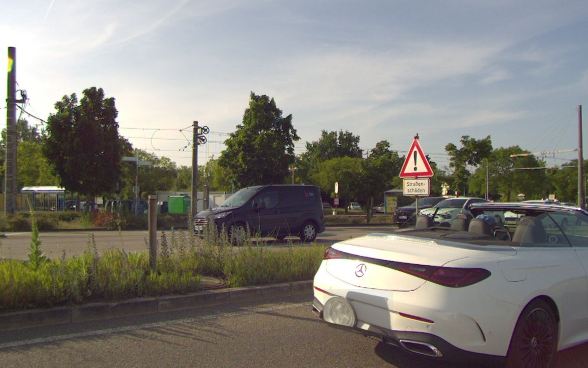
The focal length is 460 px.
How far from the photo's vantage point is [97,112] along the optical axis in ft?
93.5

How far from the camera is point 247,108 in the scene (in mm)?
32287

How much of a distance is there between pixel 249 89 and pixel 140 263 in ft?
91.2

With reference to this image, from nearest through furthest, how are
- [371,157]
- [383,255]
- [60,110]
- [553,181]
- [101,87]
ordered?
[383,255] → [60,110] → [101,87] → [371,157] → [553,181]

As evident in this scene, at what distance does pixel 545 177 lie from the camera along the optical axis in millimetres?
79883

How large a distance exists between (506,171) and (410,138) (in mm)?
68067

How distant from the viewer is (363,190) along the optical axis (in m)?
32.1

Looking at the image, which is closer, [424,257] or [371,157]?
[424,257]

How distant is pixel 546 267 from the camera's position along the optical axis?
414 cm

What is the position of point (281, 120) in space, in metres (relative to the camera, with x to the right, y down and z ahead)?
(-0.94, -4.16, 31.63)

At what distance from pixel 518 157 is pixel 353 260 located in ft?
243

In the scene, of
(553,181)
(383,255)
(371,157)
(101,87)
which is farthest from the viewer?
(553,181)

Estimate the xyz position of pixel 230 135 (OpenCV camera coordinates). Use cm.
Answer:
(-381, -274, 2719)

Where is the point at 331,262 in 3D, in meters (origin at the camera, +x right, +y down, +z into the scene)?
(0.25, 0.51, 3.23)

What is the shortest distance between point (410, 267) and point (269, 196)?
11.8 meters

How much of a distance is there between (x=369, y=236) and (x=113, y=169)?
27043 millimetres

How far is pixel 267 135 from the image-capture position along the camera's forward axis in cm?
2647

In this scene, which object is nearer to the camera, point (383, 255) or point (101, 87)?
point (383, 255)

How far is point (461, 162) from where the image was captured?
39151mm

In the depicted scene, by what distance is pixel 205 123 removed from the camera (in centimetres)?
3269

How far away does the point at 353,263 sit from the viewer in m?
3.17

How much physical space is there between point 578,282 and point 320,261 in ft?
8.60

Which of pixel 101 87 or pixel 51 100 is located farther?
pixel 101 87
